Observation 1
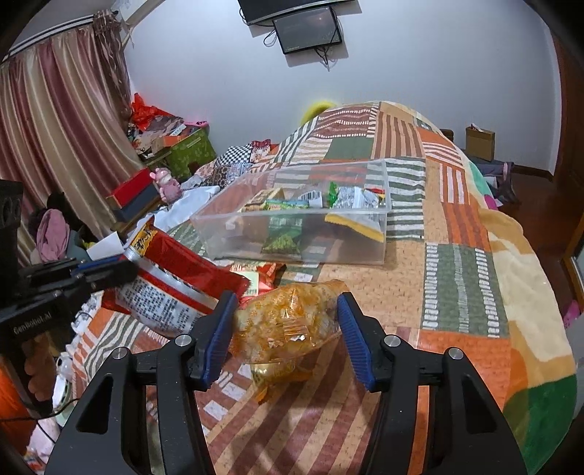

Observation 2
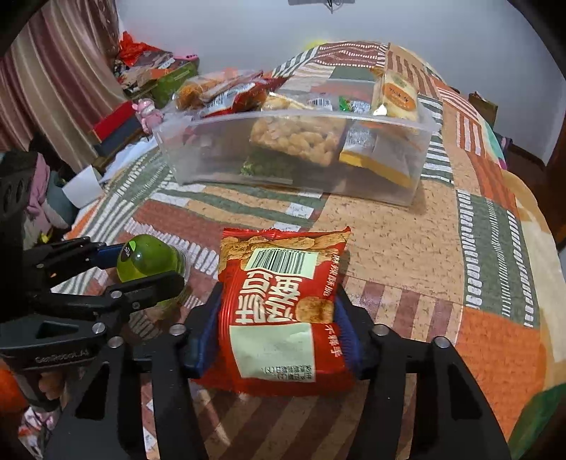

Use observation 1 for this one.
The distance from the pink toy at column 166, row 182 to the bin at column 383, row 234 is 112.9 centimetres.
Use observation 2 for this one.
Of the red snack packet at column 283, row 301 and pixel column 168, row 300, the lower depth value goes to the red snack packet at column 283, row 301.
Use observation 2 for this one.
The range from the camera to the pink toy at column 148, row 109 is 79.6 centimetres.
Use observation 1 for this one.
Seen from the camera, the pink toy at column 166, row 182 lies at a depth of 103.1 centimetres.
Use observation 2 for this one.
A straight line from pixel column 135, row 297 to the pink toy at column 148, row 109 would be 108.6 centimetres long.
